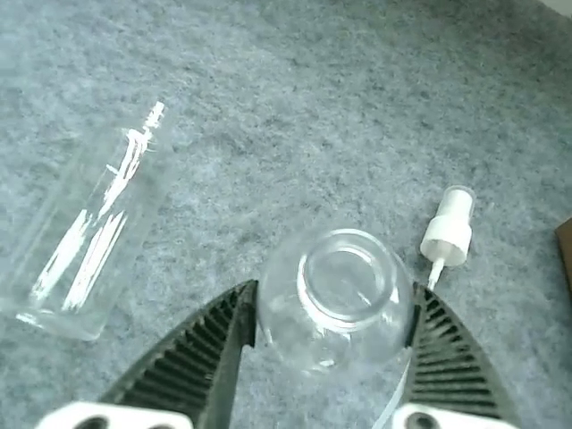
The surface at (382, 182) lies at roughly 9.2 in from the camera.
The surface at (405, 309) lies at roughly 4.4 in from the camera.
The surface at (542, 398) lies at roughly 7.6 in from the camera.
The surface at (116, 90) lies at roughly 9.0 in from the camera.
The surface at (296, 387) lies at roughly 6.9 in from the camera.
